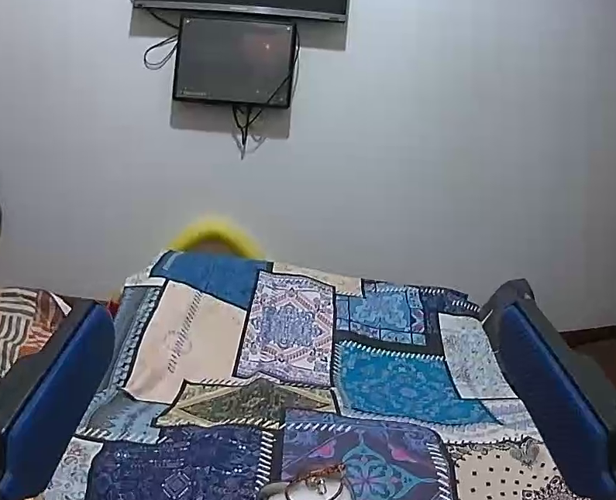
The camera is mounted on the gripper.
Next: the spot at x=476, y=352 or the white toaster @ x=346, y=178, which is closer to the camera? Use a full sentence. I'd need a view that shows the white toaster, and this one doesn't.
